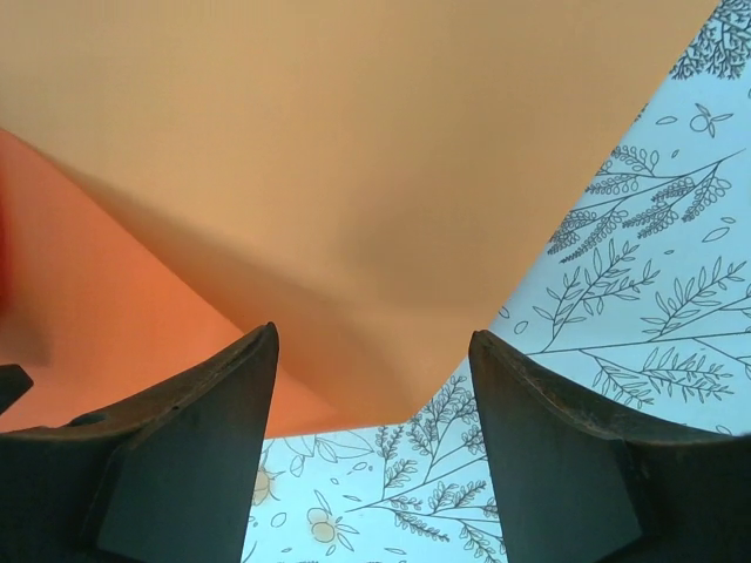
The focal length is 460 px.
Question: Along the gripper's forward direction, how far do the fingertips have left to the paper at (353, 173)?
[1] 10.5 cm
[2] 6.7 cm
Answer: 2

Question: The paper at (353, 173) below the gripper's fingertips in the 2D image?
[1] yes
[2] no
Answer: 2

